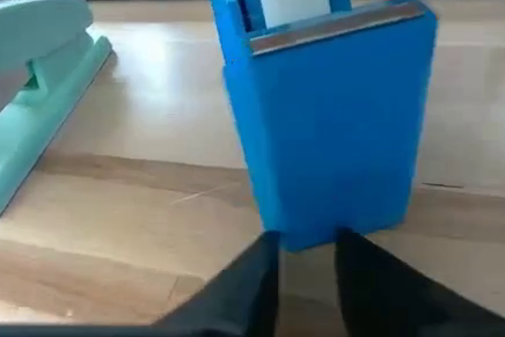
Direction to move the gripper sideways, toward the mint stapler: left.
To get the blue tape dispenser at (330, 111) to the position of the mint stapler at (1, 101), move it in camera terms 121 millimetres to the left, 16 millimetres up and 64 millimetres forward.
